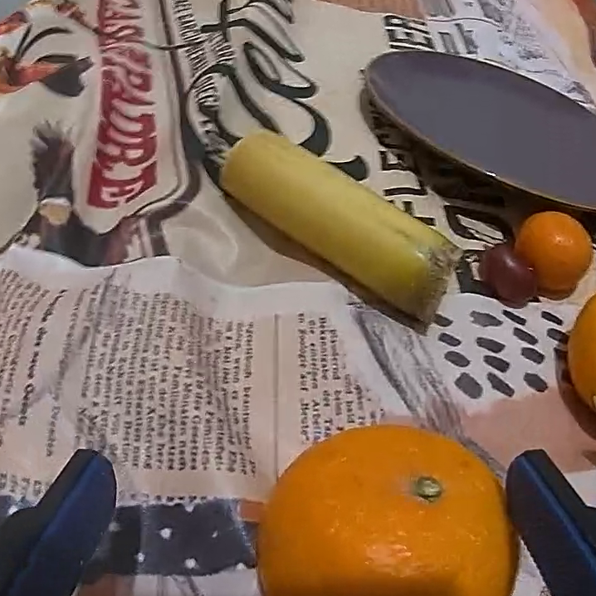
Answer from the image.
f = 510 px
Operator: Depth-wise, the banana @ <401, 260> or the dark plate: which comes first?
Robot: banana
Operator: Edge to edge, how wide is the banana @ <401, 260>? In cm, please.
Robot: 3.4
